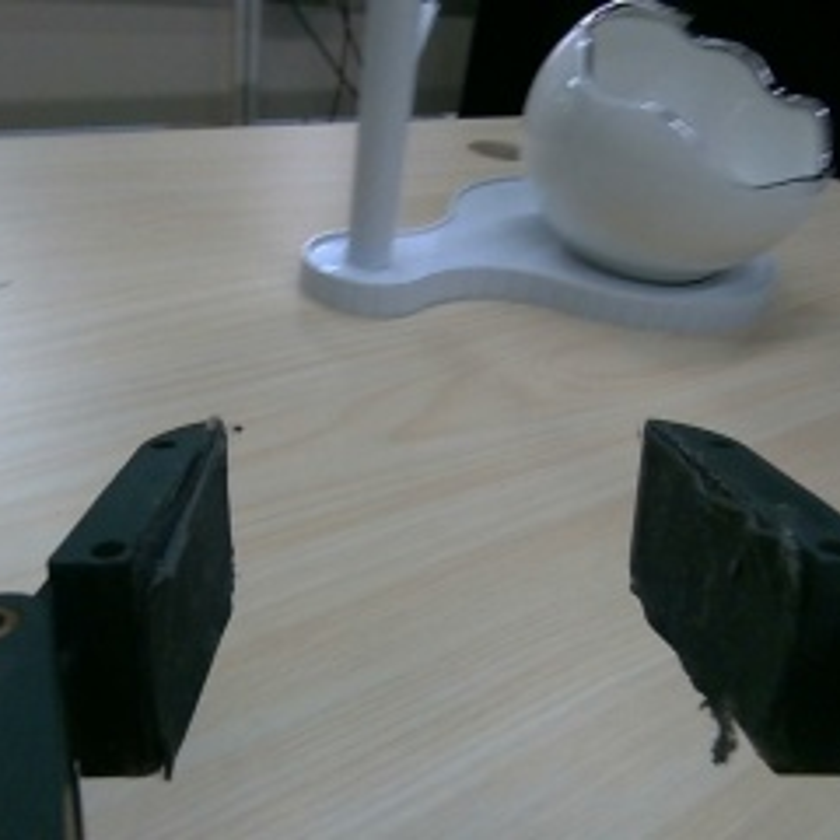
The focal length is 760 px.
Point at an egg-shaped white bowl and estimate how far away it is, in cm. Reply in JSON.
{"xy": [677, 148], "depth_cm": 29.2}
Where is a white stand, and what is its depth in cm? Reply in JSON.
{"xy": [491, 253], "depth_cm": 35.4}
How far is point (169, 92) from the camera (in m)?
1.61
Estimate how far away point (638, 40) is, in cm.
35.0
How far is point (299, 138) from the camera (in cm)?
53.0
